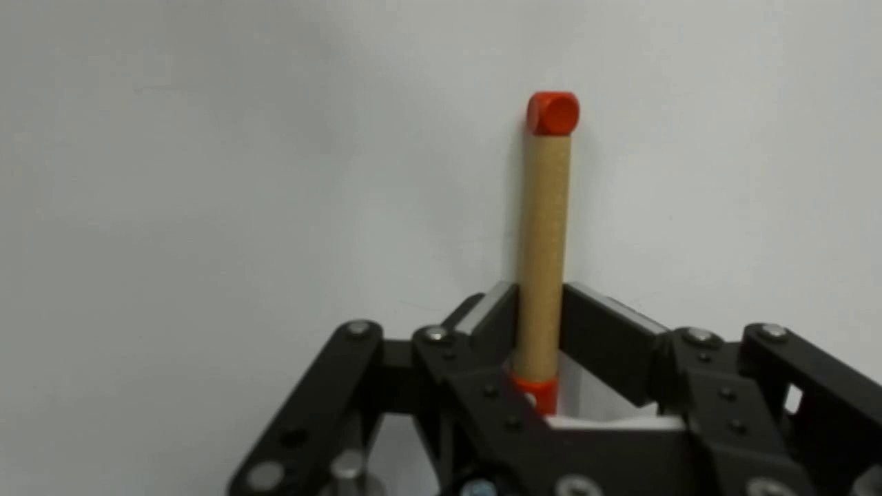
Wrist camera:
The picture puts the pen at a depth of 14.6 cm.
The physical width of the pen comes out to 1.3 cm.
